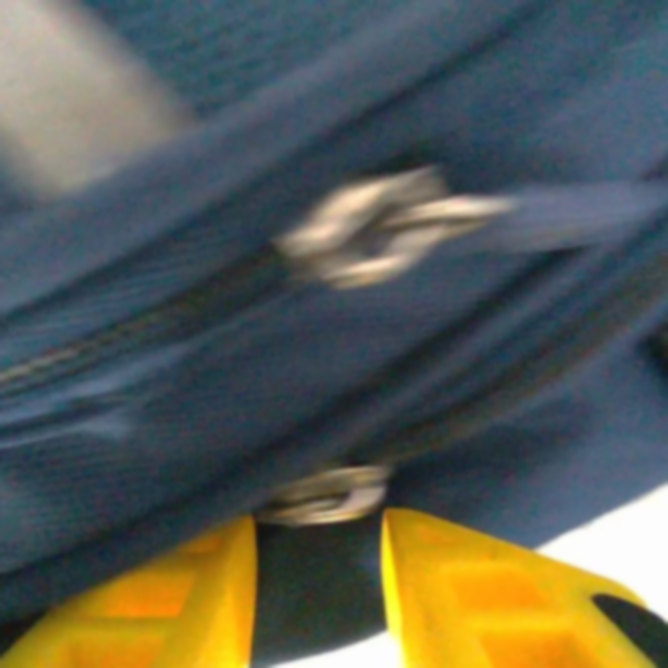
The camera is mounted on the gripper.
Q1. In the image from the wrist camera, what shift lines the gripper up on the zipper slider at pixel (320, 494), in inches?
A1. Left: 0.0 in, up: 0.5 in.

